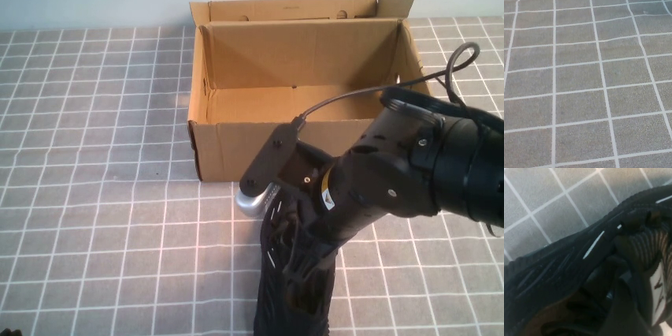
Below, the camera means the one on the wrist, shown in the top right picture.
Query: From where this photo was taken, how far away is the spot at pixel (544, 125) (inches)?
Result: I'd say 10.9 inches.
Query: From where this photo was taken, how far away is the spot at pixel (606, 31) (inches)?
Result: I'd say 14.6 inches.
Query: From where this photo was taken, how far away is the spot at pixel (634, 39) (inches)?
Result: I'd say 14.0 inches.
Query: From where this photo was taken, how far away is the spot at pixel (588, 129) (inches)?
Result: I'd say 10.6 inches.
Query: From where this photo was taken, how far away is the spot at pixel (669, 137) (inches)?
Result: I'd say 10.0 inches.
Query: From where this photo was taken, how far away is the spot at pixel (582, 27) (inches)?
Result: I'd say 15.0 inches.
